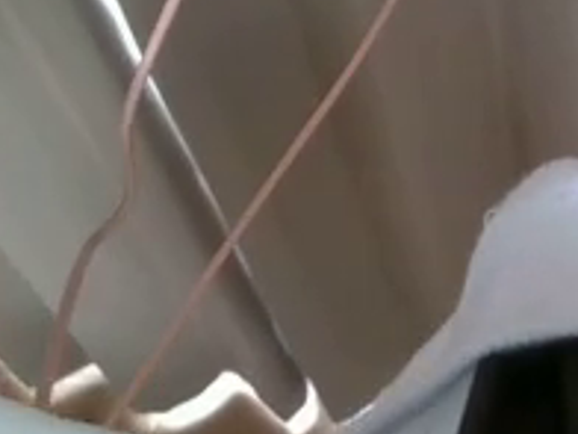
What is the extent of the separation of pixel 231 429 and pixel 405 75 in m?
0.841

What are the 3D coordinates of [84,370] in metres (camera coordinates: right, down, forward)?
(-0.306, 0.242, 1.600)

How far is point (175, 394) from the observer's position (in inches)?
59.82

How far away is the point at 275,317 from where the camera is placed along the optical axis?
1.213 metres

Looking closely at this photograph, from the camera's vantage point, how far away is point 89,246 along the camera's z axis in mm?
1161

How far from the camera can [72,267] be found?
4.016 ft

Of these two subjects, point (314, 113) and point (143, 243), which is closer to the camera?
point (314, 113)

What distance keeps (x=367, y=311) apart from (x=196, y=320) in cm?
23.9

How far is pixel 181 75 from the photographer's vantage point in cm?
89.0

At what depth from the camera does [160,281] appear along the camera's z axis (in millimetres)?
1267

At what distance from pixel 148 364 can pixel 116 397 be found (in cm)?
17.7

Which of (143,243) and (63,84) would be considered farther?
(143,243)

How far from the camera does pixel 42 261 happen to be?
1.230 metres

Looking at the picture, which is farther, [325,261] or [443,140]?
[325,261]

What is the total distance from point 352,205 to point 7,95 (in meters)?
0.343

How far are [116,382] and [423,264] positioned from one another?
0.560 meters

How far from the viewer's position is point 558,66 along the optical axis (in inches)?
31.08

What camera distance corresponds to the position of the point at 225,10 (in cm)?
82.9

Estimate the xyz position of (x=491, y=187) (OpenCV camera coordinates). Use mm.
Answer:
(204, -31, 962)

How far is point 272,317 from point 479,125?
0.431 m

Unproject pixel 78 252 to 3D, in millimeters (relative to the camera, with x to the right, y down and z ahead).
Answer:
(-233, 43, 1200)
